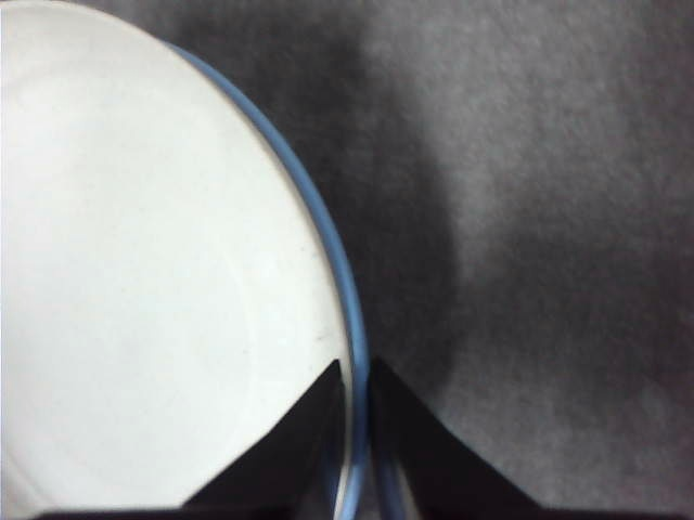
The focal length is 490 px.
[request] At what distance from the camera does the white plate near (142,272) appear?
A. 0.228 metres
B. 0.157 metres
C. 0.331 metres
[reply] B
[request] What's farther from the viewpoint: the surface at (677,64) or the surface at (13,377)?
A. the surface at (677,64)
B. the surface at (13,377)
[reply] B
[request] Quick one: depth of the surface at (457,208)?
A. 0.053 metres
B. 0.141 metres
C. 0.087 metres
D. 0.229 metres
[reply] B
